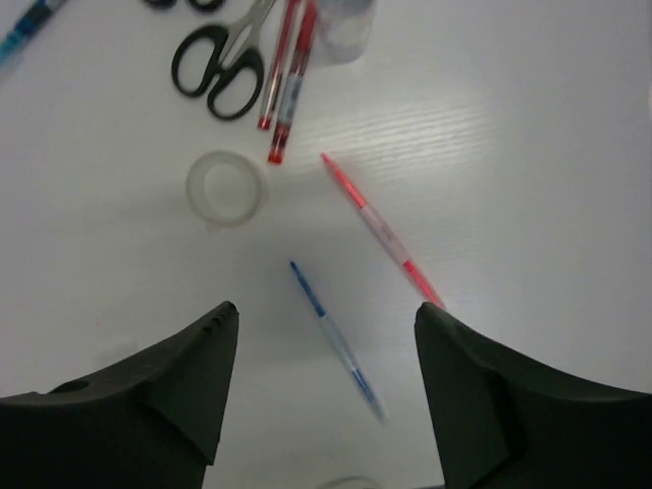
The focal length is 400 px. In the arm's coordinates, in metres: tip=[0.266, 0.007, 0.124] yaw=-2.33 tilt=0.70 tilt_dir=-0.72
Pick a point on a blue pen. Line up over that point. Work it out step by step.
Blue pen: at (333, 335)
Spot straight below the gripper: (333, 252)
Error right in the image: about -0.001 m
Error up in the image: about -0.062 m
Image right, in the arm's axes = (cos(yaw), sin(yaw)) = (cos(-2.33), sin(-2.33)) = (-0.688, -0.725)
Image up, in the arm's axes = (-sin(yaw), cos(yaw)) = (0.725, -0.688)
Move = error right * image right + error up * image up = -0.001 * (-0.688, -0.725) + (-0.062) * (0.725, -0.688) = (-0.044, 0.043) m
Goal = tip + move = (0.266, 0.007) + (-0.044, 0.043) = (0.222, 0.050) m
Distance to move = sqrt((-0.044)^2 + 0.043^2) = 0.062 m
Lined up before moving (within 0.02 m)? 0.062 >= 0.02, so no
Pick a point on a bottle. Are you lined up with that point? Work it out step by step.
Bottle: at (344, 19)
Spot straight below the gripper: (333, 252)
Error right in the image: about 0.008 m
Error up in the image: about 0.124 m
Image right, in the arm's axes = (cos(yaw), sin(yaw)) = (cos(-2.33), sin(-2.33)) = (-0.688, -0.725)
Image up, in the arm's axes = (-sin(yaw), cos(yaw)) = (0.725, -0.688)
Move = error right * image right + error up * image up = 0.008 * (-0.688, -0.725) + 0.124 * (0.725, -0.688) = (0.084, -0.091) m
Goal = tip + move = (0.266, 0.007) + (0.084, -0.091) = (0.350, -0.084) m
Distance to move = sqrt(0.084^2 + (-0.091)^2) = 0.124 m
Lined up (within 0.02 m)? 0.124 >= 0.02, so no
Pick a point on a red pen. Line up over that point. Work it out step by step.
Red pen: at (275, 80)
Spot straight below the gripper: (333, 252)
Error right in the image: about -0.037 m
Error up in the image: about 0.114 m
Image right, in the arm's axes = (cos(yaw), sin(yaw)) = (cos(-2.33), sin(-2.33)) = (-0.688, -0.725)
Image up, in the arm's axes = (-sin(yaw), cos(yaw)) = (0.725, -0.688)
Move = error right * image right + error up * image up = -0.037 * (-0.688, -0.725) + 0.114 * (0.725, -0.688) = (0.108, -0.052) m
Goal = tip + move = (0.266, 0.007) + (0.108, -0.052) = (0.374, -0.045) m
Distance to move = sqrt(0.108^2 + (-0.052)^2) = 0.120 m
Lined up before moving (within 0.02 m)? 0.120 >= 0.02, so no
